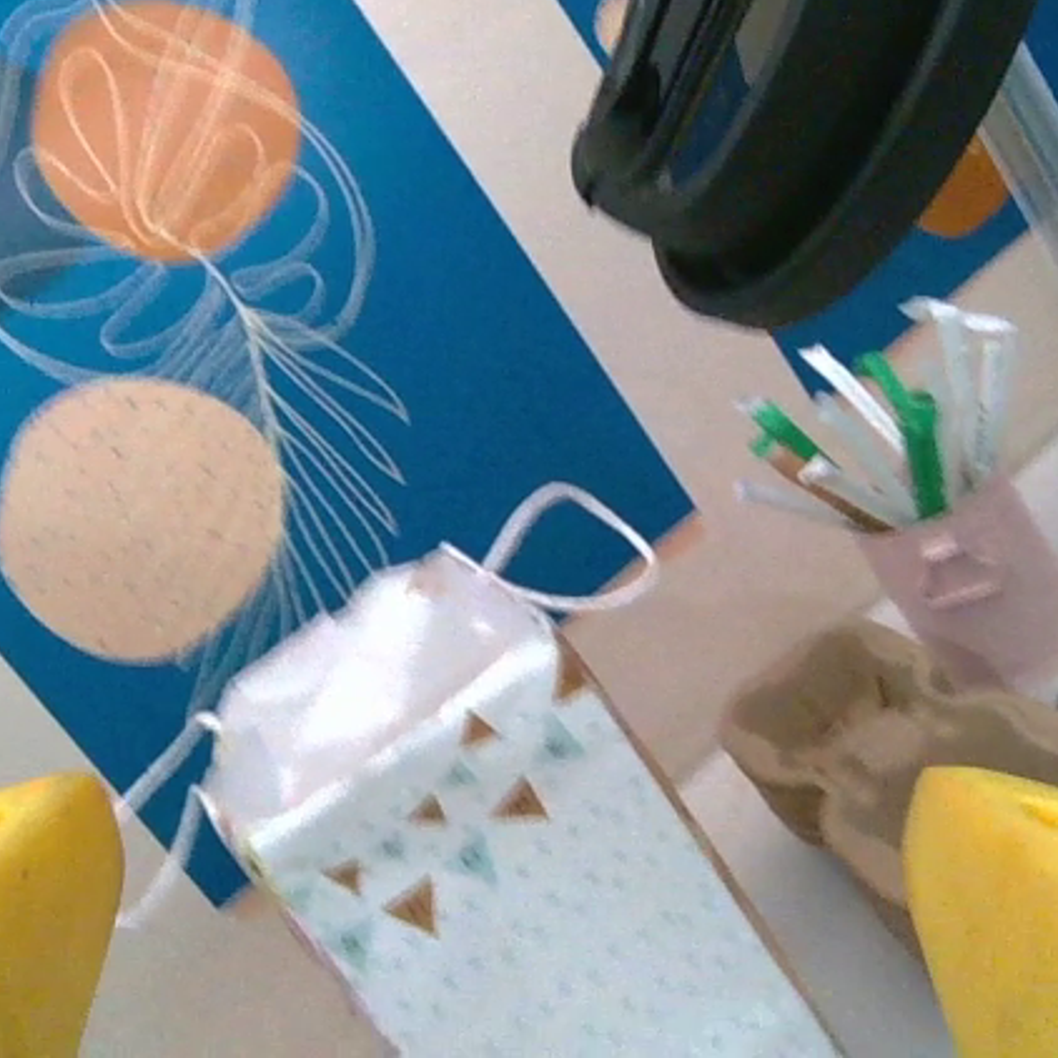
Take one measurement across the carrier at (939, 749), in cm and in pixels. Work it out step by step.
Actual span ~ 10.4 cm
Opposite edges: (833, 856), (998, 691)
Apparent span = sqrt((998 - 833)**2 + (856 - 691)**2) = 233 px
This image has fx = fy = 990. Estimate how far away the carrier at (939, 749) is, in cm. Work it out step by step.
Distance from the camera = focal length * actual span / apparent span = 990 * 10.4 / 233 = 44.2 cm
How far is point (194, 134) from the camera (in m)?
0.61
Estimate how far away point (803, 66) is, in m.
0.11
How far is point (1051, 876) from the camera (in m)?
0.07
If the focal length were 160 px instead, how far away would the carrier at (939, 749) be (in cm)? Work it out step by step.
Distance from the camera = focal length * actual span / apparent span = 160 * 10.4 / 233 = 7.1 cm
